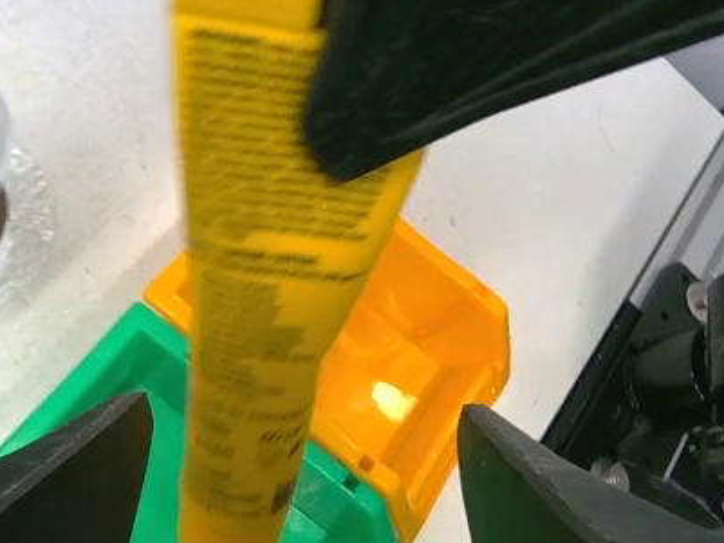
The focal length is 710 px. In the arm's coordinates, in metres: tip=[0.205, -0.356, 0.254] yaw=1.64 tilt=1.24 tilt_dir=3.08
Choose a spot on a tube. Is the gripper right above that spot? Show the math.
Tube: at (286, 242)
Spot straight below the gripper: (301, 414)
Error right in the picture ≈ -0.013 m
Error up in the picture ≈ 0.023 m
Picture right, in the arm's axes = (cos(yaw), sin(yaw)) = (cos(1.64), sin(1.64)) = (-0.069, 0.998)
Picture up, in the arm's axes = (-sin(yaw), cos(yaw)) = (-0.998, -0.069)
Move = error right × picture right + error up × picture up = -0.013 × (-0.069, 0.998) + 0.023 × (-0.998, -0.069) = (-0.022, -0.015) m
Target = tip + move = (0.205, -0.356) + (-0.022, -0.015) = (0.183, -0.371) m
Length of the move = √((-0.022)² + (-0.015)²) = 0.027 m
Lined up (within 0.02 m)? 0.027 ≥ 0.02, so no
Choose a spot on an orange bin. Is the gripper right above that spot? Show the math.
Orange bin: at (419, 352)
Spot straight below the gripper: (301, 414)
Error right in the picture ≈ 0.146 m
Error up in the picture ≈ 0.096 m
Picture right, in the arm's axes = (cos(yaw), sin(yaw)) = (cos(1.64), sin(1.64)) = (-0.069, 0.998)
Picture up, in the arm's axes = (-sin(yaw), cos(yaw)) = (-0.998, -0.069)
Move = error right × picture right + error up × picture up = 0.146 × (-0.069, 0.998) + 0.096 × (-0.998, -0.069) = (-0.106, 0.139) m
Target = tip + move = (0.205, -0.356) + (-0.106, 0.139) = (0.099, -0.217) m
Length of the move = √((-0.106)² + 0.139²) = 0.175 m
Lined up (within 0.02 m)? 0.175 ≥ 0.02, so no
